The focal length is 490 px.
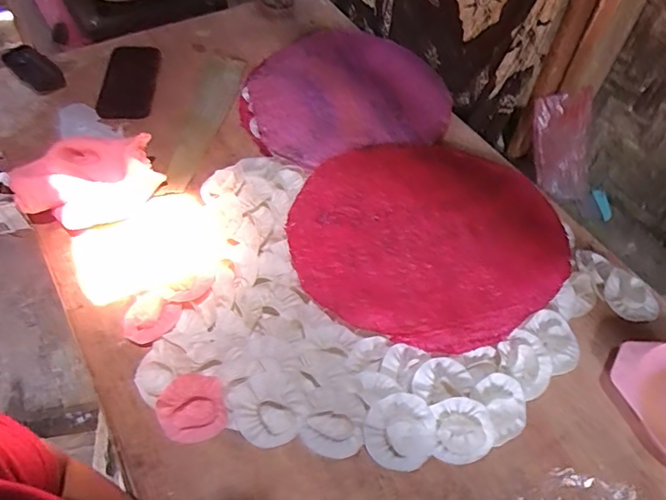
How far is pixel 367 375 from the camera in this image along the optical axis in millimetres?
517

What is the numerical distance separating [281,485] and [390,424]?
0.122 meters

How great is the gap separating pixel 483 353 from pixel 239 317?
0.904ft

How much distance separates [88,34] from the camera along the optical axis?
3.559 feet

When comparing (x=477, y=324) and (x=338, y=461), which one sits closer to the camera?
(x=338, y=461)

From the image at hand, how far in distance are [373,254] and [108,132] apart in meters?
0.446

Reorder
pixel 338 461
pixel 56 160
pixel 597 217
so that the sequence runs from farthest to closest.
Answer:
pixel 597 217
pixel 56 160
pixel 338 461

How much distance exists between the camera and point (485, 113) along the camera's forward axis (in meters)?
0.764

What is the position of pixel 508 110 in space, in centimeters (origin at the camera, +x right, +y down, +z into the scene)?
(26.6, -21.0, 73.5)

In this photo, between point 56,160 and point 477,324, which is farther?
point 56,160

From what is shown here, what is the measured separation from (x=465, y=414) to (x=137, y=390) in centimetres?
34.5

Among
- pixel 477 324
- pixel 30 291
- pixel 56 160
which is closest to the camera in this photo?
pixel 477 324

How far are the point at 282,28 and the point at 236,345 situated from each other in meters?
0.633

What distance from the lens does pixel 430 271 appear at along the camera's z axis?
573mm

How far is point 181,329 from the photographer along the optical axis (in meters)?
0.542

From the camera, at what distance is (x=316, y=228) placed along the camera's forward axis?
613 millimetres

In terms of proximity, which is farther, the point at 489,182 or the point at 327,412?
the point at 489,182

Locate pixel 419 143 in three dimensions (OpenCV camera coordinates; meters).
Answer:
(0.130, -0.161, 0.733)

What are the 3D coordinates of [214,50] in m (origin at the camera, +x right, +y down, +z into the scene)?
(-0.207, -0.350, 0.851)

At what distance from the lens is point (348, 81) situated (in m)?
0.729

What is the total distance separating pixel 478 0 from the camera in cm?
71.7

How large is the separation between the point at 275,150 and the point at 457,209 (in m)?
0.273

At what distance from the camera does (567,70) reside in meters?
0.703
